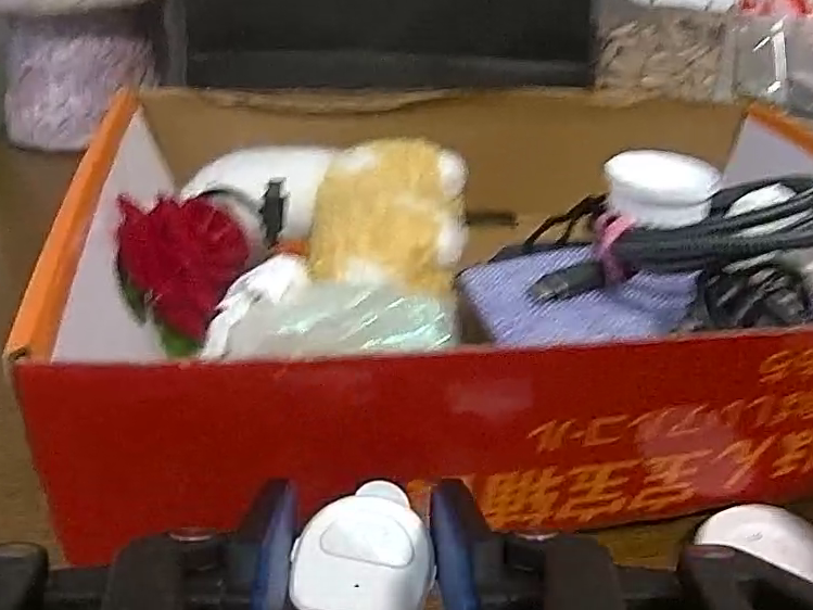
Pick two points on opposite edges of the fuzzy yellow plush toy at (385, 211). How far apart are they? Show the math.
Physical size ≈ 5.7 cm
Edges: (316, 202), (463, 223)
Size in the image = √((463 - 316)² + (223 - 202)²) = 148 px
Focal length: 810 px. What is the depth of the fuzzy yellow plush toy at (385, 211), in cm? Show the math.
Depth = focal length × physical size / size in the image = 810 × 5.7 / 148 = 31.2 cm
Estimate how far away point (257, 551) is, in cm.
10.2
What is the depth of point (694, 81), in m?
0.52
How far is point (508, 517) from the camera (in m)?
0.20
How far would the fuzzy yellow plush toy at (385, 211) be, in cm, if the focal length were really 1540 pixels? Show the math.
Depth = focal length × physical size / size in the image = 1540 × 5.7 / 148 = 59.3 cm
